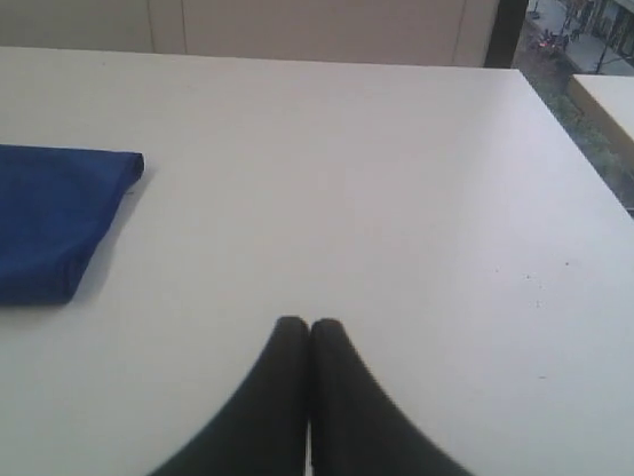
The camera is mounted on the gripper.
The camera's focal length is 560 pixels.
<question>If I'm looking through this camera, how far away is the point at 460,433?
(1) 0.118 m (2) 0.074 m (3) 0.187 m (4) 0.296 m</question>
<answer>(4)</answer>
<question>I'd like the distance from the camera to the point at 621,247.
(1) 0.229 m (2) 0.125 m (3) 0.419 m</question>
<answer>(3)</answer>
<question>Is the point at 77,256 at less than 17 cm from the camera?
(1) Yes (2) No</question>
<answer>(2)</answer>
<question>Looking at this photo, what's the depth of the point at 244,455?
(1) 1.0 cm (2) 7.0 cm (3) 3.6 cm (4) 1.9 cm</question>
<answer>(2)</answer>
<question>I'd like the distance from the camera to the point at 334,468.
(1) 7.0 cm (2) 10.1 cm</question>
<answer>(1)</answer>
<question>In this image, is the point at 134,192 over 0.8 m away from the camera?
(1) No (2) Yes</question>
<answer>(1)</answer>
